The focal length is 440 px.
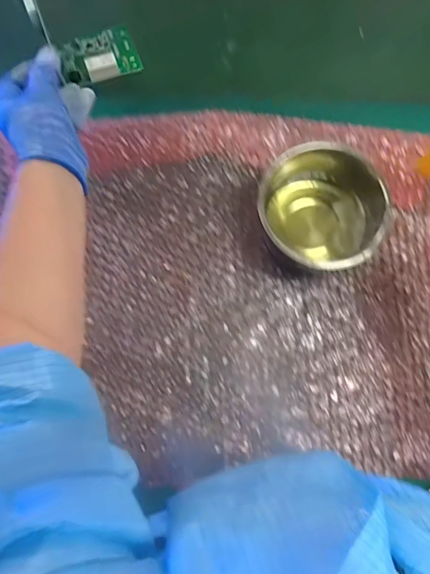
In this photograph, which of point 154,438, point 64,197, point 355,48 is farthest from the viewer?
point 355,48

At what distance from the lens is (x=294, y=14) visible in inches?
19.32

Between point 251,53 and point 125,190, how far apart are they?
0.222 metres

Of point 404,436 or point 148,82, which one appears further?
point 148,82

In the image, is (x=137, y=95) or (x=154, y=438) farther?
(x=137, y=95)

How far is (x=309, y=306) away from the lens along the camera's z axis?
1.505 feet

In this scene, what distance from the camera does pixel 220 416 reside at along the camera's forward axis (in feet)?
1.422

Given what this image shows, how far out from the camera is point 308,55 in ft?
1.644

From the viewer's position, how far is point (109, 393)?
0.435 metres

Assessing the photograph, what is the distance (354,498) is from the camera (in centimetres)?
22.6

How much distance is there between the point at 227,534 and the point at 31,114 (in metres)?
0.334

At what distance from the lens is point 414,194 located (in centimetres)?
46.9

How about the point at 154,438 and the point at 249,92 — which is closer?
the point at 154,438

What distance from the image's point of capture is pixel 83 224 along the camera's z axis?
354 mm

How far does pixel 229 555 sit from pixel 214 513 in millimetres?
28

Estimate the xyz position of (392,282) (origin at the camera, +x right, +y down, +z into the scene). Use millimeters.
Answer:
(189, -4, 463)

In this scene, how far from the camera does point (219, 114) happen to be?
0.474 meters

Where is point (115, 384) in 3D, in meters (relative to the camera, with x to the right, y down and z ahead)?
(-0.099, 0.098, 0.438)

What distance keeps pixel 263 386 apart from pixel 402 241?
0.220m

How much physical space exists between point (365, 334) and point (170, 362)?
20.5 centimetres

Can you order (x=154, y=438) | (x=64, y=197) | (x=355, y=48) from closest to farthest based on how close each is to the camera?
(x=64, y=197) → (x=154, y=438) → (x=355, y=48)

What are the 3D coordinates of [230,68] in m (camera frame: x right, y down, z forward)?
(0.018, -0.261, 0.522)

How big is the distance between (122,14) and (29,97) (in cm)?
22.1
